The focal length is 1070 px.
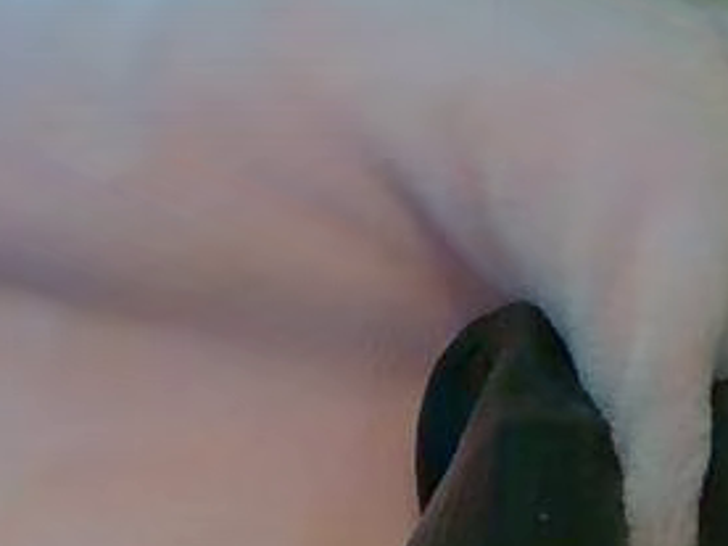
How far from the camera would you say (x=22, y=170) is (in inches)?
4.76

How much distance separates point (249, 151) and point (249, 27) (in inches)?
0.55

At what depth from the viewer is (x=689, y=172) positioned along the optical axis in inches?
3.34

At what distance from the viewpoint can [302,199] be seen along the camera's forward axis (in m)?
0.11

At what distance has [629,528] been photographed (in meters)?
0.07

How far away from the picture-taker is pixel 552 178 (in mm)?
89

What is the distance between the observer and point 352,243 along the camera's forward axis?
11.0 centimetres

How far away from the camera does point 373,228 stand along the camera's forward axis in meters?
0.11

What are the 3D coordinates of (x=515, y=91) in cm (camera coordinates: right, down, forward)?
(1.4, -1.7, 9.9)

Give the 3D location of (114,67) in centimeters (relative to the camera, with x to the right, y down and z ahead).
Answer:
(-2.6, -2.2, 12.0)

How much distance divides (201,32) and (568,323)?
2.30 inches

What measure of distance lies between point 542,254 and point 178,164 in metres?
0.05

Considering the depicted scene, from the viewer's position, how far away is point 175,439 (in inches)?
4.55

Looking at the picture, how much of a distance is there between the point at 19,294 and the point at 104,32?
1.18 inches

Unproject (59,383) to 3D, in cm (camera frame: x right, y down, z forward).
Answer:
(-3.2, 1.2, 12.1)

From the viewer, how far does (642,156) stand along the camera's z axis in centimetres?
8.7

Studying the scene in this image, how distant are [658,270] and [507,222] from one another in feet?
0.06
